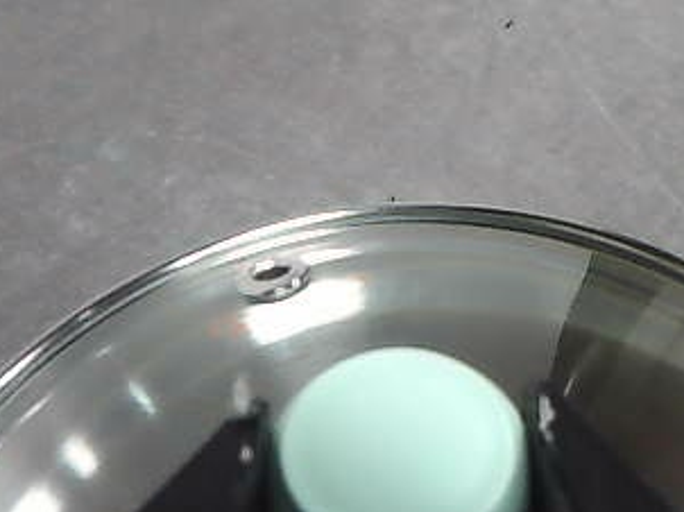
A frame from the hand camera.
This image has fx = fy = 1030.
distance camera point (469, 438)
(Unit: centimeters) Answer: Its depth is about 11.9 centimeters.
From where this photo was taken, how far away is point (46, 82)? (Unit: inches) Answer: 18.9 inches.
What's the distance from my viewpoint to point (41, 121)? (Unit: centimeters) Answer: Around 46.2 centimeters.
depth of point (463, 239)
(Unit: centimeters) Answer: About 19.6 centimeters.
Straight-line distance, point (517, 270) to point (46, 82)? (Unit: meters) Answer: Close to 0.343 meters.
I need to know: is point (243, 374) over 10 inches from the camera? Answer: no
